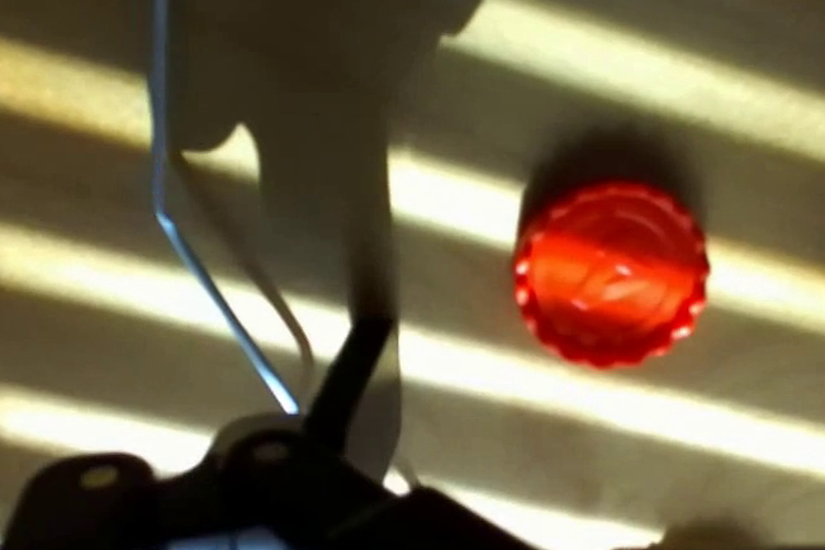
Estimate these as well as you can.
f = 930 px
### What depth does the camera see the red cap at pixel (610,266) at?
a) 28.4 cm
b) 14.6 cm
b

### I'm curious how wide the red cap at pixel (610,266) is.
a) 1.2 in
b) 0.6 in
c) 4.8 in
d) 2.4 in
a

